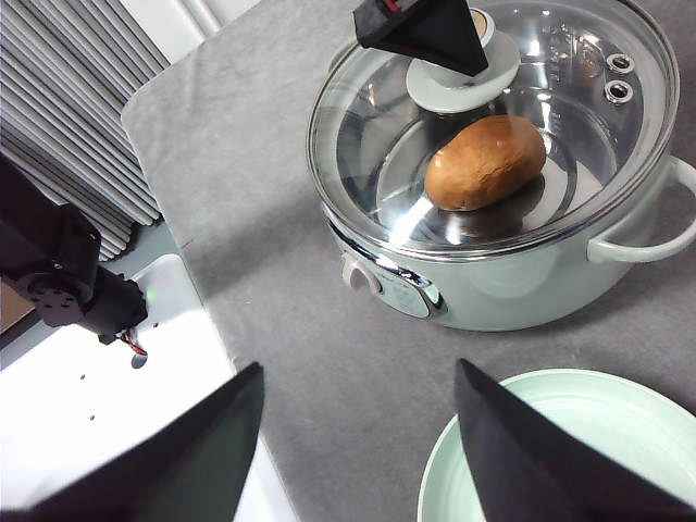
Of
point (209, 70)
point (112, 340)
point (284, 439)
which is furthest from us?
point (209, 70)

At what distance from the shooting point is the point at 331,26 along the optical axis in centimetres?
65.6

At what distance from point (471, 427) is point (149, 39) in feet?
5.09

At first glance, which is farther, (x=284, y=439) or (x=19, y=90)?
(x=19, y=90)

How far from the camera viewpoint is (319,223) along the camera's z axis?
0.51m

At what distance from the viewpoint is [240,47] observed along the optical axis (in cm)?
70.5

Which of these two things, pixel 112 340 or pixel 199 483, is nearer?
pixel 199 483

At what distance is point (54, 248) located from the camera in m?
0.43

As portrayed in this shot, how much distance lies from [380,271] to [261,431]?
19.2 cm

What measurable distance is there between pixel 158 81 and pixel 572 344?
0.67 metres

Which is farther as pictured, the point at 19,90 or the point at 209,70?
the point at 19,90

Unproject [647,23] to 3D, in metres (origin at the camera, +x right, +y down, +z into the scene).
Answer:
(0.180, -0.147, 0.305)

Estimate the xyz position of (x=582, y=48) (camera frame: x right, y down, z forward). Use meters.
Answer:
(0.158, -0.148, 0.347)

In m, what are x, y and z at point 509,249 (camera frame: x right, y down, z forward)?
(0.086, -0.006, 0.280)

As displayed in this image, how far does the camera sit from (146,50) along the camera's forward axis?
4.592ft

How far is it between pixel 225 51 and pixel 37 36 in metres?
0.81

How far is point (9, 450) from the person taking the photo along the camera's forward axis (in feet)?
1.65

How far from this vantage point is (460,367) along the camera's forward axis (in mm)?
127

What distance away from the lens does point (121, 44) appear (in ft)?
4.43

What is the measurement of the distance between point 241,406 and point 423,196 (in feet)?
1.13

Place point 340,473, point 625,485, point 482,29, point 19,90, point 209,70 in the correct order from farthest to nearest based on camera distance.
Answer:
point 19,90 → point 209,70 → point 340,473 → point 482,29 → point 625,485

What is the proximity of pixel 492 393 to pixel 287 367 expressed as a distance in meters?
0.35

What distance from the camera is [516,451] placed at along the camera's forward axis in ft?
0.28
